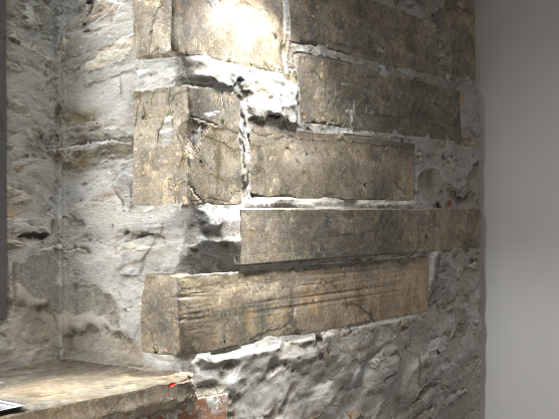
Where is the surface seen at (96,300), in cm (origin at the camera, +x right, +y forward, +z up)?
(-40, 201, -20)

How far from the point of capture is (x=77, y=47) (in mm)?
2046

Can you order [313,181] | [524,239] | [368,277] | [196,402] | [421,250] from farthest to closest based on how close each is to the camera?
[524,239], [421,250], [368,277], [313,181], [196,402]

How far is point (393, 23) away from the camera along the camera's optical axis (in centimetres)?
248

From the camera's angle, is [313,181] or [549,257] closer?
[313,181]

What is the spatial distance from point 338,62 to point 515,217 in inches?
35.6

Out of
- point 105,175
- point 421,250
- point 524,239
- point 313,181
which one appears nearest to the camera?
point 105,175

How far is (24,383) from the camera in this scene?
1804mm

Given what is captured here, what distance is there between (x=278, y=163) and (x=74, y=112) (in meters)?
0.48

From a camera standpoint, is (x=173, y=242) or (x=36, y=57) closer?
(x=173, y=242)

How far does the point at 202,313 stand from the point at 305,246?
0.36m

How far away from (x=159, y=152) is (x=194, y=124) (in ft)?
0.33

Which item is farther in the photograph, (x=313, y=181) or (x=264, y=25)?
(x=313, y=181)

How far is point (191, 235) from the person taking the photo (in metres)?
1.88

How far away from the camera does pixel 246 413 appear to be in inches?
78.0

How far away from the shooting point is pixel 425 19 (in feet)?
8.58

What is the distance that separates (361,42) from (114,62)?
2.30ft

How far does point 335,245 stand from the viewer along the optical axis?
2.24m

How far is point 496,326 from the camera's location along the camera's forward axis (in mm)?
2863

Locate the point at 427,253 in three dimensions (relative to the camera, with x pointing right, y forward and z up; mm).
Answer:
(438, 2610, -131)

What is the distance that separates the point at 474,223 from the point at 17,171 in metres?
1.45

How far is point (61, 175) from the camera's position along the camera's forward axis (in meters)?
2.07

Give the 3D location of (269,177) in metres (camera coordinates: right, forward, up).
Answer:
(-0.02, 2.06, 0.07)
